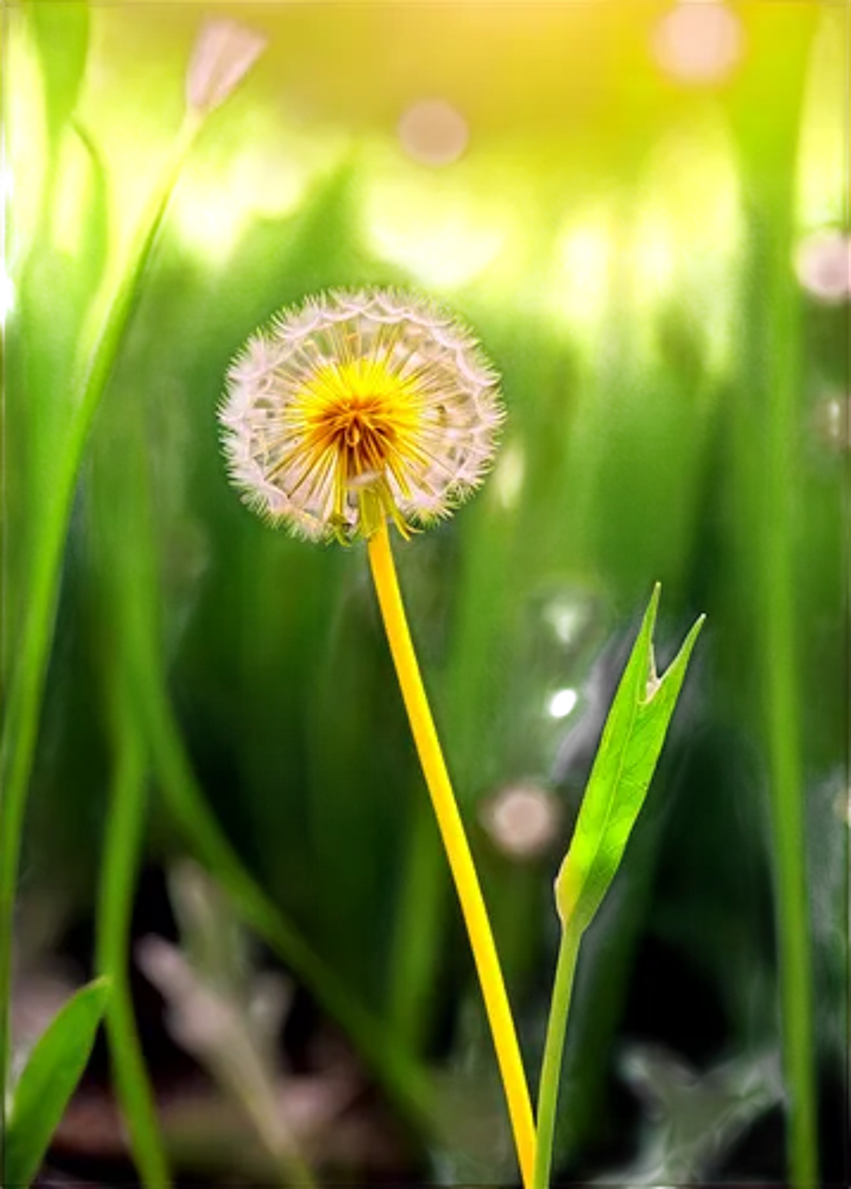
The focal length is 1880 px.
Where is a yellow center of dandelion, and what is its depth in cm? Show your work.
Location: (362, 436)
Edge pixels: (348, 362), (379, 526)
Apparent size = √((379 − 348)² + (526 − 362)²) = 167 px
Physical size ≈ 2.6 cm
Depth = focal length × physical size / apparent size = 1880 × 2.6 / 167 = 29.3 cm
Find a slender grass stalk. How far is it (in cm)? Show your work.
Location: (778, 576)
Edge pixels: (788, 15), (797, 1185)
Apparent size = √((797 − 788)² + (1185 − 15)²) = 1170 px
Physical size ≈ 21.5 cm
Depth = focal length × physical size / apparent size = 1880 × 21.5 / 1170 = 34.5 cm
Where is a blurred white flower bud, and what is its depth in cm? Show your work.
Location: (219, 63)
Edge pixels: (191, 110), (243, 27)
Apparent size = √((243 − 191)² + (110 − 27)²) = 98 px
Physical size ≈ 1.8 cm
Depth = focal length × physical size / apparent size = 1880 × 1.8 / 98 = 34.5 cm
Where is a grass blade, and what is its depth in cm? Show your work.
Location: (621, 774)
Edge pixels: (571, 928), (657, 586)
Apparent size = √((657 − 571)² + (928 − 586)²) = 353 px
Physical size ≈ 5.3 cm
Depth = focal length × physical size / apparent size = 1880 × 5.3 / 353 = 28.2 cm
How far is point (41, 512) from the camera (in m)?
0.334
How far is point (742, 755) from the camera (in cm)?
34.5
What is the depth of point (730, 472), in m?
0.346
